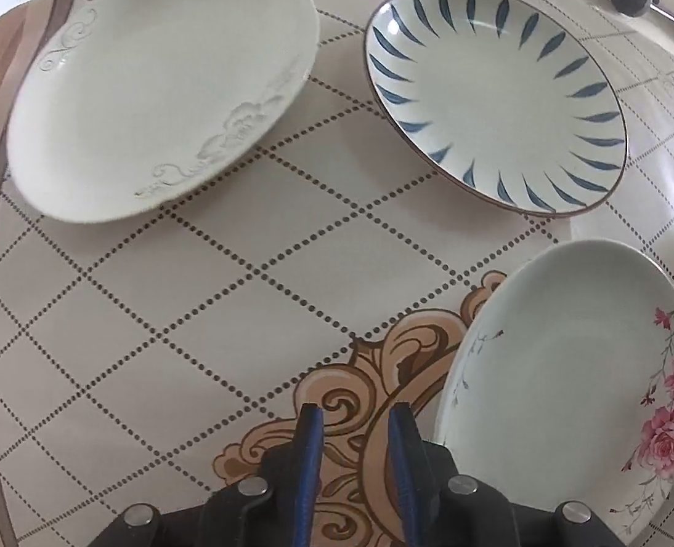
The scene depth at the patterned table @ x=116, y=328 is eighteen centimetres.
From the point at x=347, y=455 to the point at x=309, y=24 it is twenty-five centimetres.
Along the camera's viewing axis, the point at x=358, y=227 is twenty centimetres out.
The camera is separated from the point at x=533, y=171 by twenty centimetres.
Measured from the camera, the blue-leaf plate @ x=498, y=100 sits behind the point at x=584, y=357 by four centimetres.
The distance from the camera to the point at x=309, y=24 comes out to nineteen centimetres.
